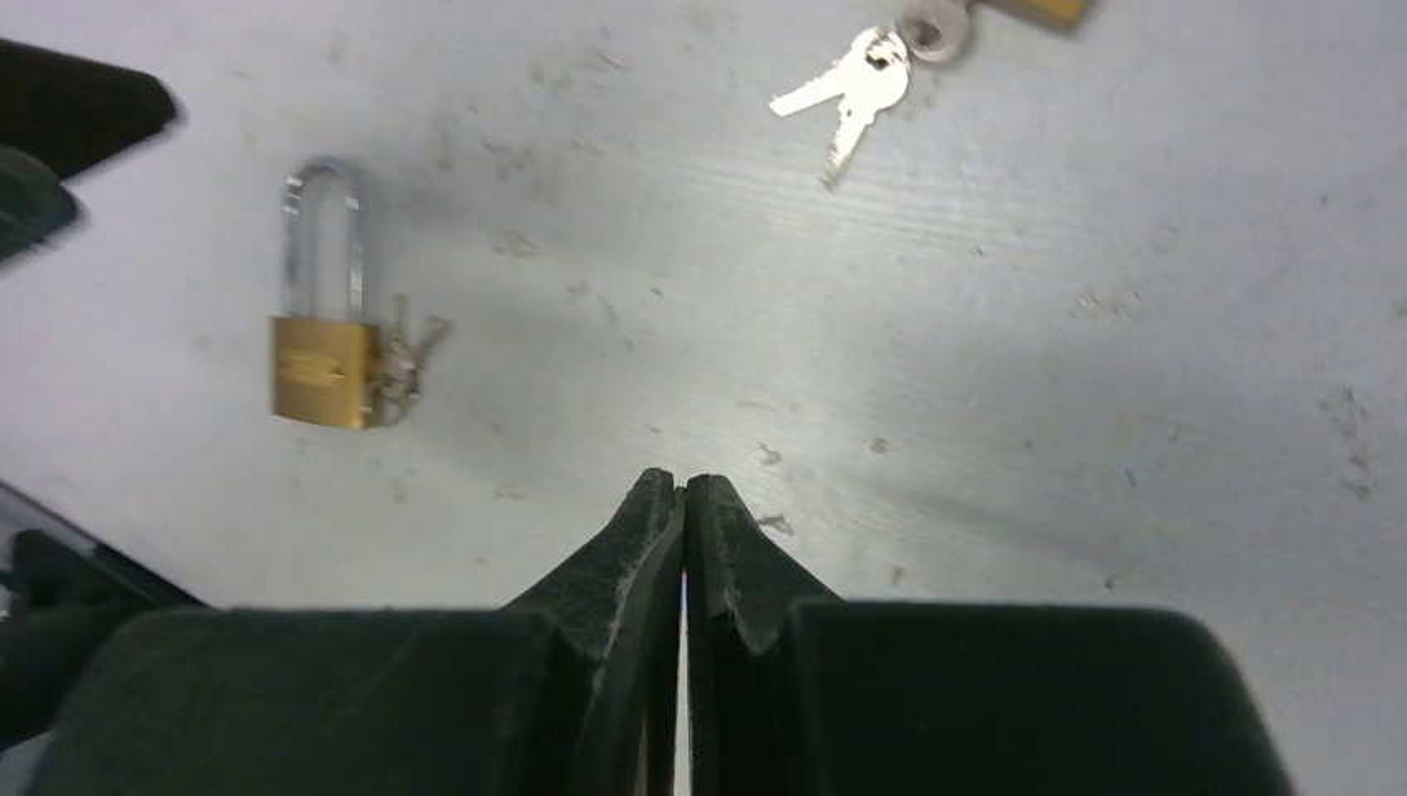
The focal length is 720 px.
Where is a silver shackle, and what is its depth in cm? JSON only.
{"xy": [334, 166], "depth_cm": 31.1}
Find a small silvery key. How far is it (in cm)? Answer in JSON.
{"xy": [866, 78], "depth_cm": 22.2}
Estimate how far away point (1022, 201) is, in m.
0.210
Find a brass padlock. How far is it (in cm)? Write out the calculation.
Pixel: (324, 349)
Edges: (321, 156), (326, 425)
Size in pixels = sqrt((326 - 321)^2 + (425 - 156)^2) = 269 px
True size: about 11.8 cm
Depth = focal length * true size / size in pixels = 720 * 11.8 / 269 = 31.6 cm
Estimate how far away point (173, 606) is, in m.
0.386
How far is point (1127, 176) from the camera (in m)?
0.199
